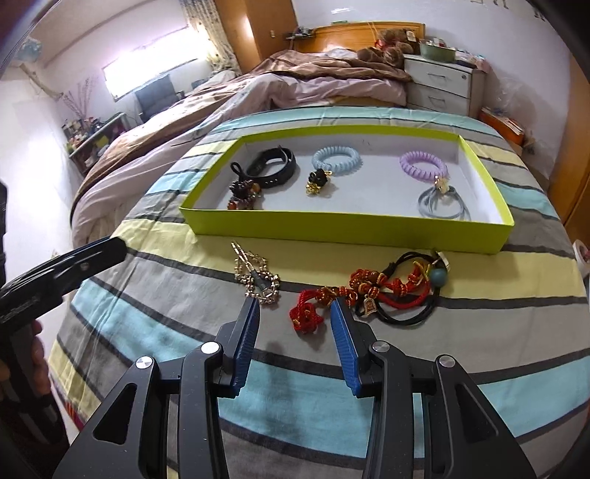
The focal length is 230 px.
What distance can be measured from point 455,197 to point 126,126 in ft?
9.127

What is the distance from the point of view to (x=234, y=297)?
0.157m

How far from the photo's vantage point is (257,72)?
5.376ft

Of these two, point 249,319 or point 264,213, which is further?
point 264,213

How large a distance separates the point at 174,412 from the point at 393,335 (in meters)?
0.148

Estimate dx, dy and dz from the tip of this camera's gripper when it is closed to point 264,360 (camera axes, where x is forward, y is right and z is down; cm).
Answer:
(-0.6, -1.8, 3.1)

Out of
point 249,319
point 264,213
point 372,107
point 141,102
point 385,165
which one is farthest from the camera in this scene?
point 141,102

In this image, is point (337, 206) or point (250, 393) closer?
point (250, 393)

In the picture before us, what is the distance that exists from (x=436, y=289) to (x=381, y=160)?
15.7 cm

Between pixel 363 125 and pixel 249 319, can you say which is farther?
pixel 363 125

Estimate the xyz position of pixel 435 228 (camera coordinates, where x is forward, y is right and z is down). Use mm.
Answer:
(126, 92, -12)

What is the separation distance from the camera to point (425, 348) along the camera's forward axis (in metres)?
0.105

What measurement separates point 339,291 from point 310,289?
0.059ft

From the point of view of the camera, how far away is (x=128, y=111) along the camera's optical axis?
1735mm

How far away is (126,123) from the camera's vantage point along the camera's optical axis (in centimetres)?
169.8

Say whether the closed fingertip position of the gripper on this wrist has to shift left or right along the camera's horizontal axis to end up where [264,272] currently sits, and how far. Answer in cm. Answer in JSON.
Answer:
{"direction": "left", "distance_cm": 2.2}

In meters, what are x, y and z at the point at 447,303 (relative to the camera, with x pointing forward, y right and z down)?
(0.118, 0.100, 0.036)

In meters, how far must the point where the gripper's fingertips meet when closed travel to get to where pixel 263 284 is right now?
0.031

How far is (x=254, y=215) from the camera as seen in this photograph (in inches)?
6.36

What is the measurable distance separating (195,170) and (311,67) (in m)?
0.995

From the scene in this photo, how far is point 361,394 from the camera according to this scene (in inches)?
2.54

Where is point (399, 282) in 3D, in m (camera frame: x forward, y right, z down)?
(0.126, 0.064, 0.021)

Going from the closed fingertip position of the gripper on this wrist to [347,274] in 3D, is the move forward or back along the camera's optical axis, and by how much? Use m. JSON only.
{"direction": "forward", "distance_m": 0.020}

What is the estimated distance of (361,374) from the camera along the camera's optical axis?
69 millimetres

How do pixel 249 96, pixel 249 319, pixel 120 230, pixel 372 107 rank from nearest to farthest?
pixel 249 319
pixel 120 230
pixel 372 107
pixel 249 96

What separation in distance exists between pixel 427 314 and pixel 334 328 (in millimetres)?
63

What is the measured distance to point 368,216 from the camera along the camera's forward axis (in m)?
0.135
